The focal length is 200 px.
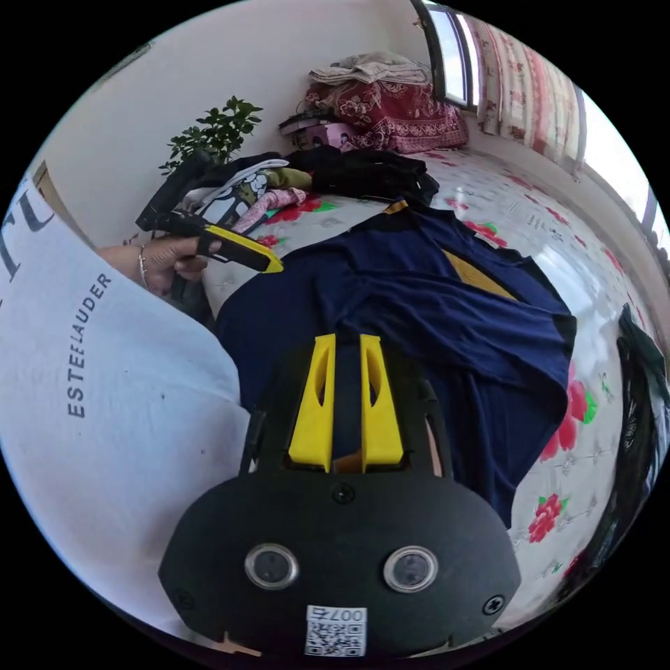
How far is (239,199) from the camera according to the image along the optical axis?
15.87 inches

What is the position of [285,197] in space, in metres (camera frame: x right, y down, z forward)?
(-0.142, -0.430, 0.493)

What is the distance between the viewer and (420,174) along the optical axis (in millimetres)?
440

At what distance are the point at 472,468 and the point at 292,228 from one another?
0.603 meters

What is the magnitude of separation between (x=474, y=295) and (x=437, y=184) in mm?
521

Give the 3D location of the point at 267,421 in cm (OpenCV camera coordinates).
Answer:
(-2.5, 3.1, 7.0)

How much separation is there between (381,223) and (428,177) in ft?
1.107

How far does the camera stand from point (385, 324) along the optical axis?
0.275m

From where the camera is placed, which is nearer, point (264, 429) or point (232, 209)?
point (264, 429)

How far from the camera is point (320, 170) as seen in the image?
0.516m

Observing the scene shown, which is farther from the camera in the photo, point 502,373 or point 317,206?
point 317,206

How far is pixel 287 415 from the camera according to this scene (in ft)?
0.236

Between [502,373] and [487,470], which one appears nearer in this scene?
[487,470]

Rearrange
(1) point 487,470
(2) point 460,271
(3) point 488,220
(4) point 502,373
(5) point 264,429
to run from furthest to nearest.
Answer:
1. (3) point 488,220
2. (2) point 460,271
3. (4) point 502,373
4. (1) point 487,470
5. (5) point 264,429

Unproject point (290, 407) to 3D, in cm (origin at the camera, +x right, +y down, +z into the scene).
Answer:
(-1.7, 2.7, 7.5)

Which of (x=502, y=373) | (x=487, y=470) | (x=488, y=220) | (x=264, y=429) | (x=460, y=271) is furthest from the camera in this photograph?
(x=488, y=220)

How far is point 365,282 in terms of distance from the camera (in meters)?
0.320

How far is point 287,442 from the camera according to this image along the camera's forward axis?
63 mm

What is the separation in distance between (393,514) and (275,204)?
0.674m

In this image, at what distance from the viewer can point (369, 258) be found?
1.148 ft

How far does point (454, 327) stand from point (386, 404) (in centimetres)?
24.2

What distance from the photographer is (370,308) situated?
0.961 feet

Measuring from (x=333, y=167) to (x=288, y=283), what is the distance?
48.5cm
